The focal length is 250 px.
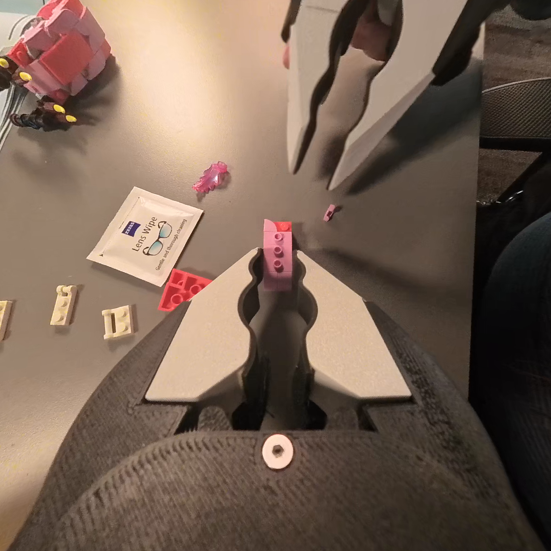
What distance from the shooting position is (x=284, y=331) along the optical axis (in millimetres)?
142

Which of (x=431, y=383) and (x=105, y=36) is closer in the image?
(x=431, y=383)

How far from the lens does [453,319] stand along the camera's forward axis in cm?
14.2

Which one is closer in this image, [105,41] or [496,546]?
[496,546]

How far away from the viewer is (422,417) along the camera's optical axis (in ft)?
0.193

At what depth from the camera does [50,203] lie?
0.169 metres

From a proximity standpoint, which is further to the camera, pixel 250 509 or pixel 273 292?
pixel 273 292

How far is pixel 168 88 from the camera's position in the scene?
19.7cm

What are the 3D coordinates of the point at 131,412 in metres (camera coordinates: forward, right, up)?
(0.061, -0.034, -0.033)

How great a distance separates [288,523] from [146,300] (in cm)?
13.5

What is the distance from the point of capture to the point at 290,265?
140 mm

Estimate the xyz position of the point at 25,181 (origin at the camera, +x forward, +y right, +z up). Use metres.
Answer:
(0.174, -0.166, 0.062)

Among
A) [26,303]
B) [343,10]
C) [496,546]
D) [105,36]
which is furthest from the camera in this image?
[105,36]

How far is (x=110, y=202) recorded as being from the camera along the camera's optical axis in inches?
6.65

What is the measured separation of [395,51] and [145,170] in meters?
0.157

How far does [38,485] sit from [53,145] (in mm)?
205

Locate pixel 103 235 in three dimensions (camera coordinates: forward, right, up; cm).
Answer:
(16.0, -10.6, 2.5)

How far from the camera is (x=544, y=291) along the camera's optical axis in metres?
0.175

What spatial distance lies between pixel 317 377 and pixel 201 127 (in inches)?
7.45

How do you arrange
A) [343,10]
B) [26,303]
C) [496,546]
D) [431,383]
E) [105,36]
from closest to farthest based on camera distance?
[496,546]
[431,383]
[343,10]
[26,303]
[105,36]

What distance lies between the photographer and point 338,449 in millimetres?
50

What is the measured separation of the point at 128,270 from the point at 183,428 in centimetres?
12.0

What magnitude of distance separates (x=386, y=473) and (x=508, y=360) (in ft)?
0.678
